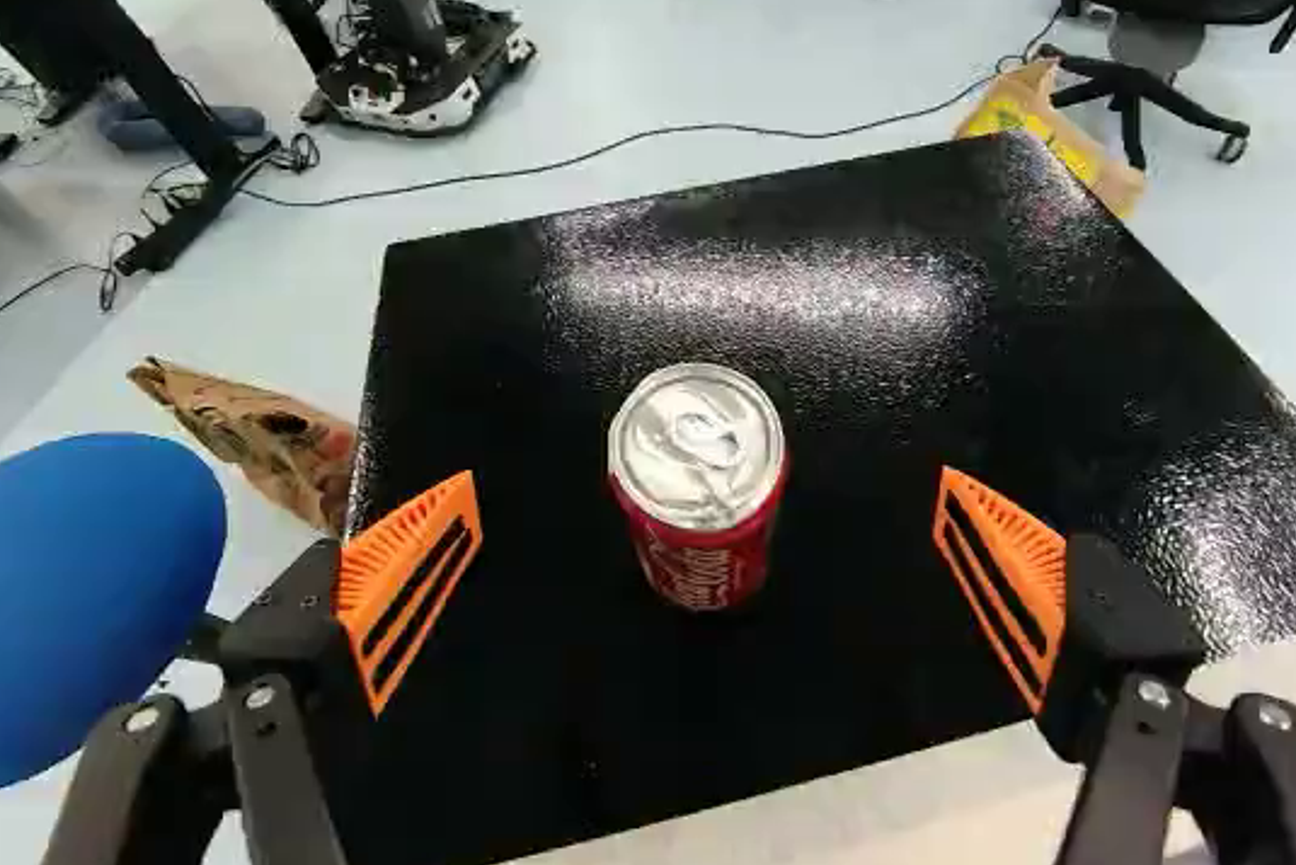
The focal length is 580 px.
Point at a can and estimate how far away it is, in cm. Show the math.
Pixel: (703, 493)
Edges: (611, 488), (783, 488)
Apparent size = 783 - 611 = 172 px
Physical size ≈ 5.2 cm
Depth = focal length × physical size / apparent size = 580 × 5.2 / 172 = 17.5 cm
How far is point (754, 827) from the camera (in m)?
0.203
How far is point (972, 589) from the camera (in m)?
0.157
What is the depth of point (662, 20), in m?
2.270
